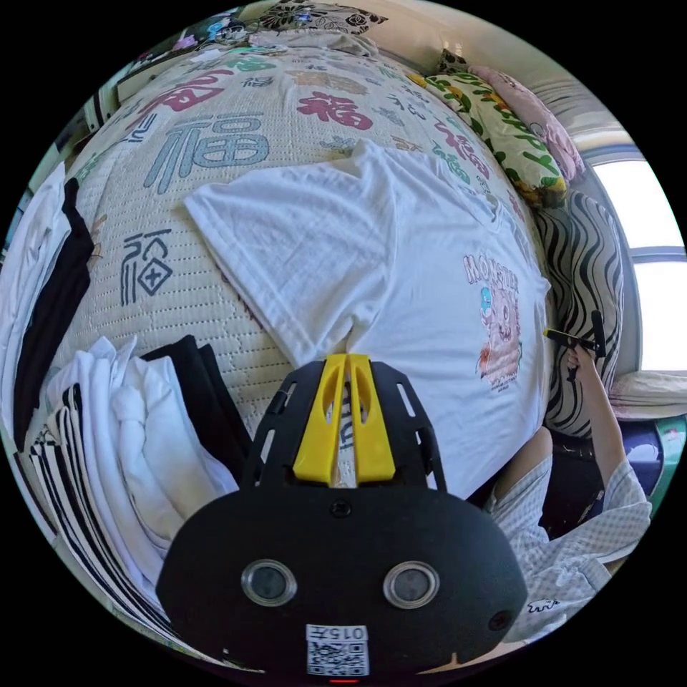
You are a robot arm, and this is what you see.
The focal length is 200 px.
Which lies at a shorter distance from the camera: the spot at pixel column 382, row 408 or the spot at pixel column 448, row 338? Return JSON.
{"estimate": "spot at pixel column 382, row 408"}

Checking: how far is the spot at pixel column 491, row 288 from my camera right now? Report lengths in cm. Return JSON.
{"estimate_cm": 25.8}

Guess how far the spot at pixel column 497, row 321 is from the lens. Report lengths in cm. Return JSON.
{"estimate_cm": 26.3}

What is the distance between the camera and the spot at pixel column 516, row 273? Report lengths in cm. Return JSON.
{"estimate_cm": 31.4}

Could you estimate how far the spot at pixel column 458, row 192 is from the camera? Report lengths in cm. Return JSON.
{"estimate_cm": 23.6}

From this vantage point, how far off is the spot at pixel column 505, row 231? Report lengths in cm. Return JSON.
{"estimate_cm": 31.0}

